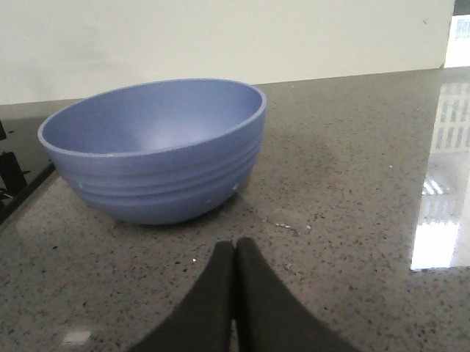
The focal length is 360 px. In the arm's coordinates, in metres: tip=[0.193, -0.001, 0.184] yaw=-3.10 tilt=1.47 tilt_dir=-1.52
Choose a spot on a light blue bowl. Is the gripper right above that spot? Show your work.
Light blue bowl: pixel (158, 152)
Going straight down, the gripper lands: below the picture
Error right in the picture ≈ -0.040 m
Error up in the picture ≈ 0.083 m
Picture right, in the arm's axes = (cos(yaw), sin(yaw)) = (cos(-3.10), sin(-3.10)) = (-0.999, -0.042)
Picture up, in the arm's axes = (-sin(yaw), cos(yaw)) = (0.042, -0.999)
Move = error right * picture right + error up * picture up = -0.040 * (-0.999, -0.042) + 0.083 * (0.042, -0.999) = (0.043, -0.081) m
Target = tip + move = (0.193, -0.001) + (0.043, -0.081) = (0.236, -0.082) m
Length of the move = sqrt(0.043^2 + (-0.081)^2) = 0.092 m
Lined up (within 0.02 m)? 0.092 >= 0.02, so no
